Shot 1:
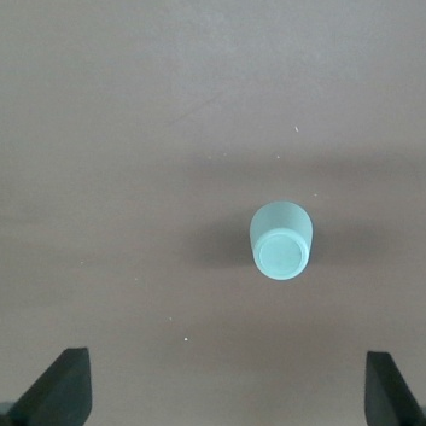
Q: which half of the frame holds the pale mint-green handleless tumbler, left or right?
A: Right.
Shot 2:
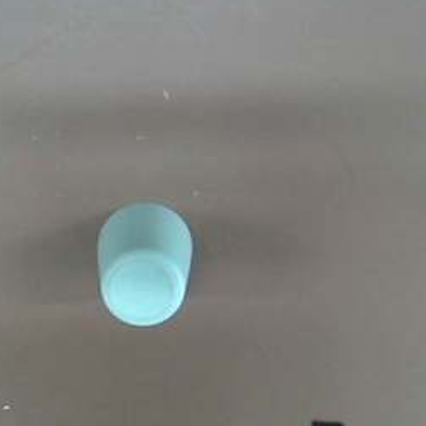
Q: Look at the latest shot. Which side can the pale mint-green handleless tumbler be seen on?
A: Left.
